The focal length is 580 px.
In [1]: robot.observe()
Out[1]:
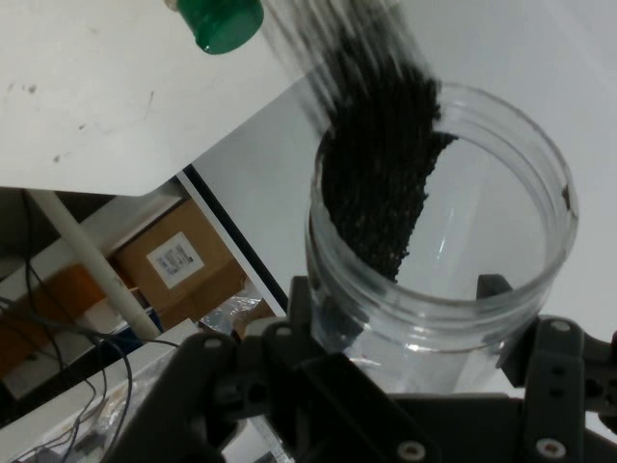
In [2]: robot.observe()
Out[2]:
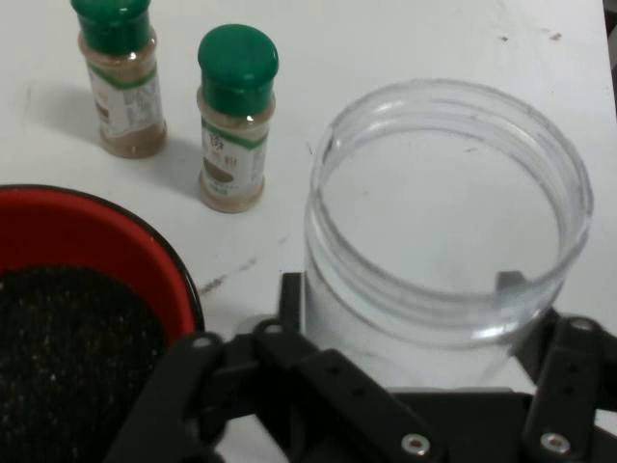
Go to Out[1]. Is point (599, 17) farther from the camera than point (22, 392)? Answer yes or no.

no

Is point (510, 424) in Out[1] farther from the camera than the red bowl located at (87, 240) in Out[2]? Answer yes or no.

no

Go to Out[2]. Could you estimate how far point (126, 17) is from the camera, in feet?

0.9 ft

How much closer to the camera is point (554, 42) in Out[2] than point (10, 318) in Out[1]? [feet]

2.7 ft

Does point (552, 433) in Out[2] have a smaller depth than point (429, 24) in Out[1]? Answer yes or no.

yes

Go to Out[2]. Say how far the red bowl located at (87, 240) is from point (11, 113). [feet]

0.5 ft

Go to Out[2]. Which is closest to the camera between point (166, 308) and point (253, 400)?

point (253, 400)

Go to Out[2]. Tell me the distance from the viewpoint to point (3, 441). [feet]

0.7 ft

